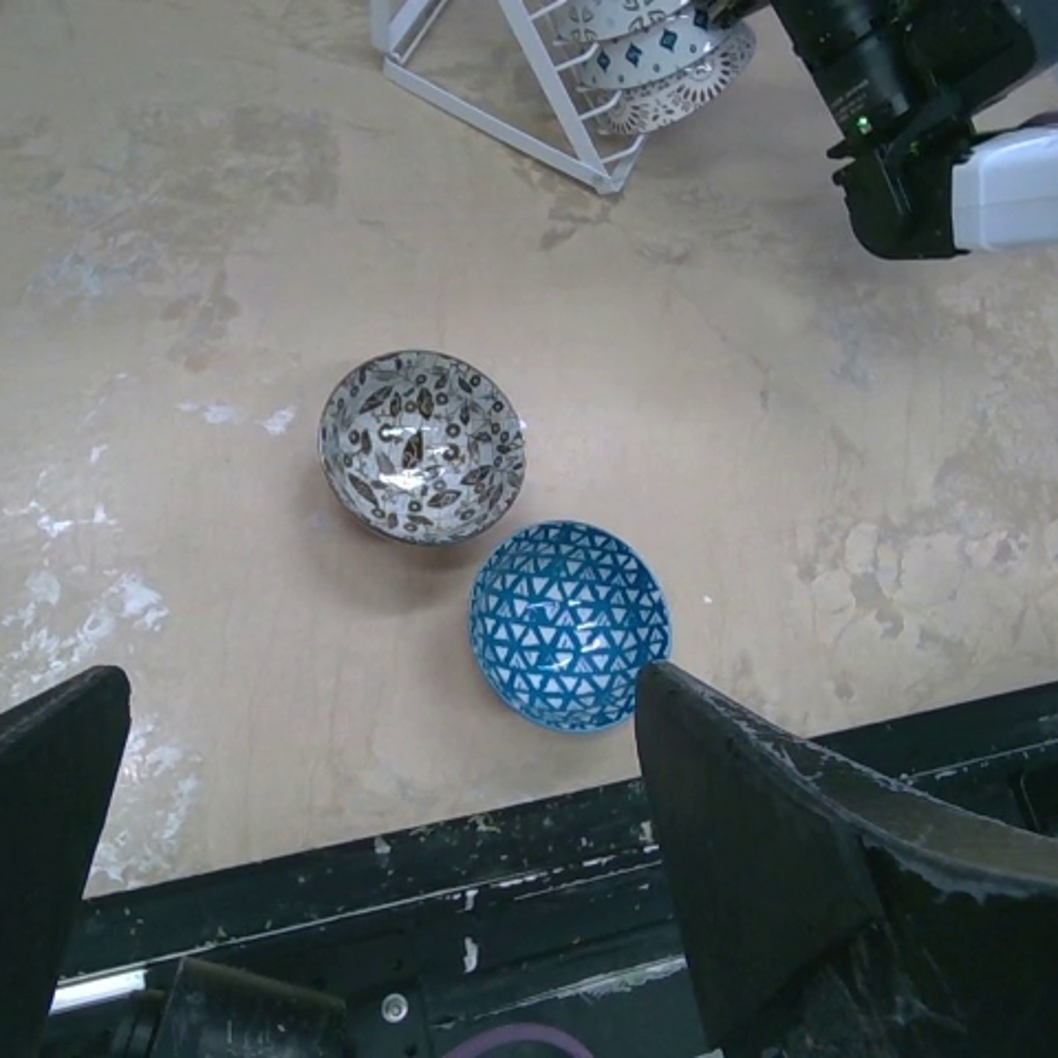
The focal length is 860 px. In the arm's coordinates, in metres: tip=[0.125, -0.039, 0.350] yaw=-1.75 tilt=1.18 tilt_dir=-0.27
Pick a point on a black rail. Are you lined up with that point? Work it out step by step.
Black rail: at (594, 840)
Spot straight below the gripper: (276, 785)
Offset right in the picture ≈ 0.182 m
Offset up in the picture ≈ -0.030 m
Picture right, in the arm's axes = (cos(yaw), sin(yaw)) = (cos(-1.75), sin(-1.75)) = (-0.178, -0.984)
Picture up, in the arm's axes = (-sin(yaw), cos(yaw)) = (0.984, -0.178)
Move = offset right × picture right + offset up × picture up = 0.182 × (-0.178, -0.984) + (-0.030) × (0.984, -0.178) = (-0.062, -0.174) m
Goal = tip + move = (0.125, -0.039) + (-0.062, -0.174) = (0.063, -0.213) m
Length of the move = √((-0.062)² + (-0.174)²) = 0.185 m
Lined up (within 0.02 m)? 0.185 ≥ 0.02, so no
